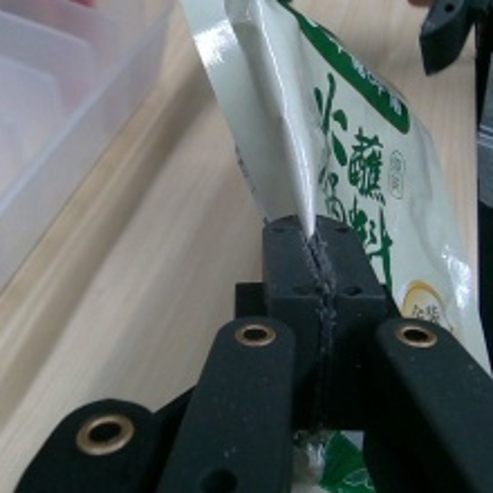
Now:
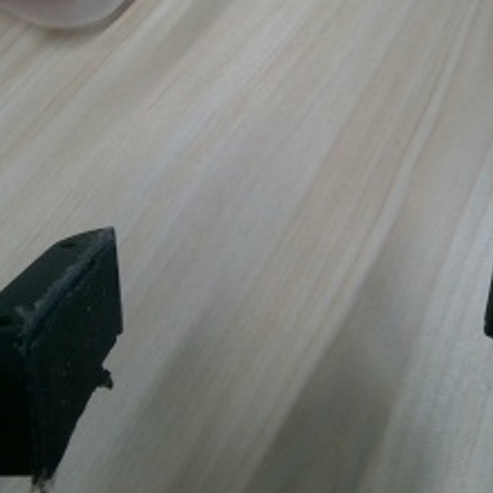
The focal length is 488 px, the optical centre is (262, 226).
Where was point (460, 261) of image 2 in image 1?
out of view
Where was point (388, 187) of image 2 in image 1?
out of view
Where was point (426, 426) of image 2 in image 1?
out of view
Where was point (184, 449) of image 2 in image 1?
out of view
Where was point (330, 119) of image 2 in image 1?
hidden
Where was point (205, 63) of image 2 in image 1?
[47, 403]
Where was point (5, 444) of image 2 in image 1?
on the gripper
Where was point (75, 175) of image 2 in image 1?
out of view
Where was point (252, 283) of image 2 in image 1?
out of view
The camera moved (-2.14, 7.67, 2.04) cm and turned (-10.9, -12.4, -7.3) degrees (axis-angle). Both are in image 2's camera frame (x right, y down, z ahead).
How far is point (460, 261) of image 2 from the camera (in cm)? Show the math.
Match in image 1: out of view, so can't triangulate
Estimated depth ≈ 14.5 cm
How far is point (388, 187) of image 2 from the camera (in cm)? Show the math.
Match in image 1: out of view, so can't triangulate
Estimated depth ≈ 15.4 cm
